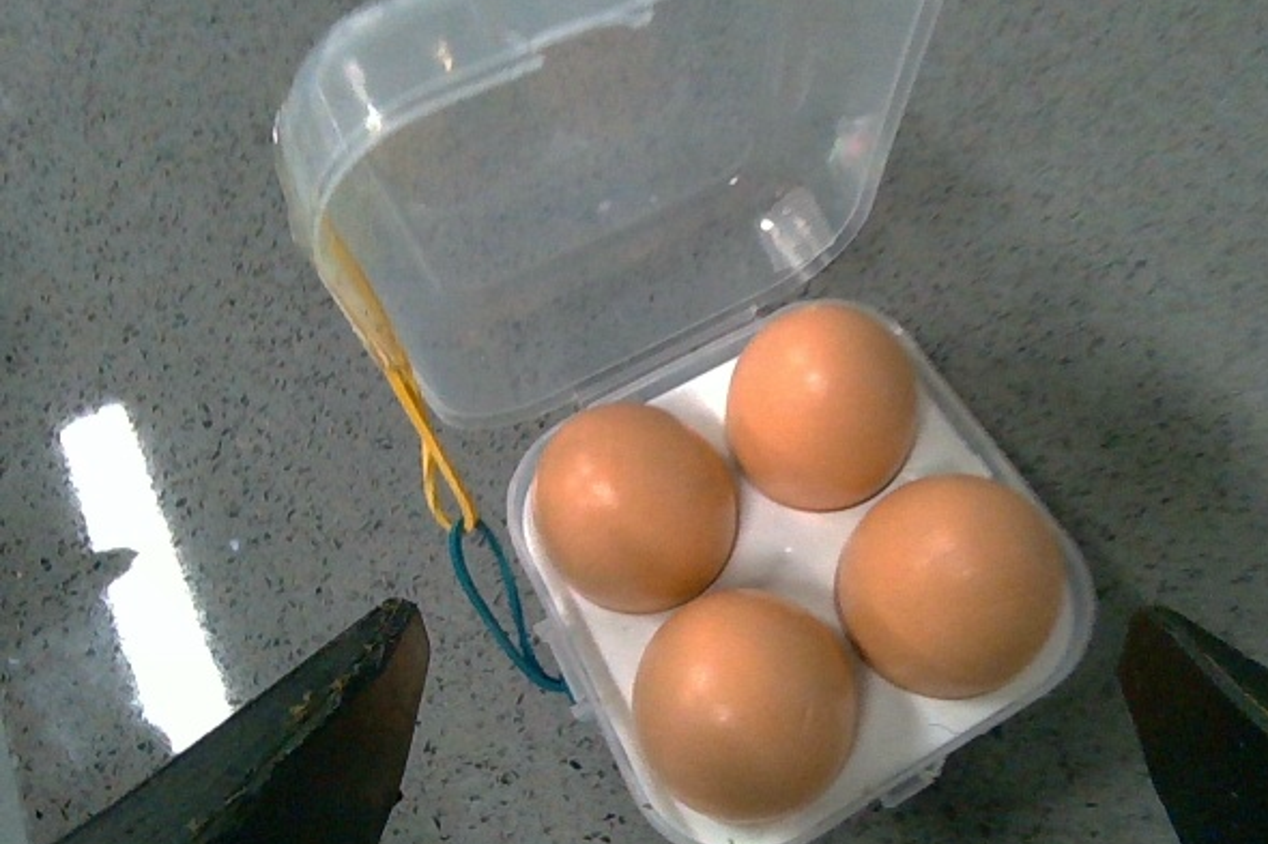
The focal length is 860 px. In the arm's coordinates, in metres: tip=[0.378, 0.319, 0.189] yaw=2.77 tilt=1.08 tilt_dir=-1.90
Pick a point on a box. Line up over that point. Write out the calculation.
Box: pixel (757, 840)
Where the gripper would land: (758, 724)
Offset right in the image ≈ -0.001 m
Offset up in the image ≈ -0.015 m
Image right, in the arm's axes = (cos(yaw), sin(yaw)) = (cos(2.77), sin(2.77)) = (-0.932, 0.363)
Image up, in the arm's axes = (-sin(yaw), cos(yaw)) = (-0.363, -0.932)
Move = offset right * image right + offset up * image up = -0.001 * (-0.932, 0.363) + (-0.015) * (-0.363, -0.932) = (0.006, 0.014) m
Target = tip + move = (0.378, 0.319) + (0.006, 0.014) = (0.384, 0.333) m
Length of the move = sqrt(0.006^2 + 0.014^2) = 0.015 m
Lined up before moving (within 0.02 m)? 0.015 < 0.02, so yes
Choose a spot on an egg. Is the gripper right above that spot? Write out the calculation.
Egg: pixel (742, 703)
Where the gripper would land: (758, 724)
Offset right in the image ≈ -0.002 m
Offset up in the image ≈ 0.003 m
Image right, in the arm's axes = (cos(yaw), sin(yaw)) = (cos(2.77), sin(2.77)) = (-0.932, 0.363)
Image up, in the arm's axes = (-sin(yaw), cos(yaw)) = (-0.363, -0.932)
Move = offset right * image right + offset up * image up = -0.002 * (-0.932, 0.363) + 0.003 * (-0.363, -0.932) = (0.001, -0.004) m
Target = tip + move = (0.378, 0.319) + (0.001, -0.004) = (0.379, 0.315) m
Length of the move = sqrt(0.001^2 + (-0.004)^2) = 0.004 m
Lined up (within 0.02 m)? 0.004 < 0.02, so yes
